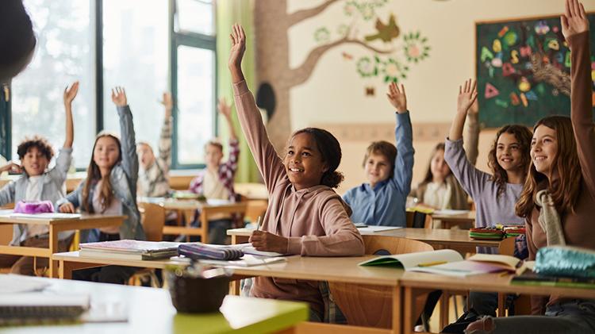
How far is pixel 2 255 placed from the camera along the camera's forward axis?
14.9 ft

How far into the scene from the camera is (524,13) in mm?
7168

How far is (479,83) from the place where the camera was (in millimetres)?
7332

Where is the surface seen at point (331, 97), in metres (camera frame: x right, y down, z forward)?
(0.33, -0.69, 8.12)

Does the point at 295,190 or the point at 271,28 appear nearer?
the point at 295,190

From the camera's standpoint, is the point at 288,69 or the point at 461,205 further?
the point at 288,69

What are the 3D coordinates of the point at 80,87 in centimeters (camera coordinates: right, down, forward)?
(-181, -66, 682)

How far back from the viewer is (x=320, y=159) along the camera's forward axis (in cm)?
290

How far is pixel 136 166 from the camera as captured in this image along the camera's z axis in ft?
15.9

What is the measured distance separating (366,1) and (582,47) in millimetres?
5655

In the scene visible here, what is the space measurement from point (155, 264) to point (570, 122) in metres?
1.44

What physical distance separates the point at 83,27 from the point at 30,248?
3291 mm

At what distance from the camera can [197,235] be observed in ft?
20.4

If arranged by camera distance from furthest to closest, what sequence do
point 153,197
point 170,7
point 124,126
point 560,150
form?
point 170,7, point 153,197, point 124,126, point 560,150

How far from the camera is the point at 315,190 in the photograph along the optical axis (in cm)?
286

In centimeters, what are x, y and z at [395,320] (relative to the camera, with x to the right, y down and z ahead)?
(24, 38, 204)

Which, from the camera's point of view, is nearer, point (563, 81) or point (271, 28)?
point (563, 81)

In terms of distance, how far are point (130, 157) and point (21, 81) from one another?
1.91m

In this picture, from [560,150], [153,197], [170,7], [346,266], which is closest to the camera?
[346,266]

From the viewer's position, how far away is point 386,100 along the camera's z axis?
782cm

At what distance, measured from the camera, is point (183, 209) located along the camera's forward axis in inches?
228

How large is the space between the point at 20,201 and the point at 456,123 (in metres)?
2.52

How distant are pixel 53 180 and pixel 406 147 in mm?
2137
